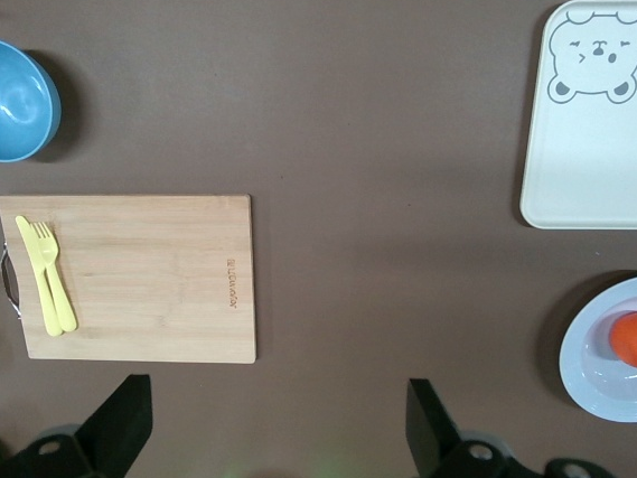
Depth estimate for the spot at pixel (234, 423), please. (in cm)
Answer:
65 cm.
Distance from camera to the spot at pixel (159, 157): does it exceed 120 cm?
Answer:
nope
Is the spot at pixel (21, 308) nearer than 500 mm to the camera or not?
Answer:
nope
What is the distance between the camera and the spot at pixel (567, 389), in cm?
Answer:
Somewhere near 60 cm.
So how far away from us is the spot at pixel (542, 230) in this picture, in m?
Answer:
Somewhere near 0.57 m.
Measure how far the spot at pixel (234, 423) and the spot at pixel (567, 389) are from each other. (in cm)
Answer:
About 48 cm.
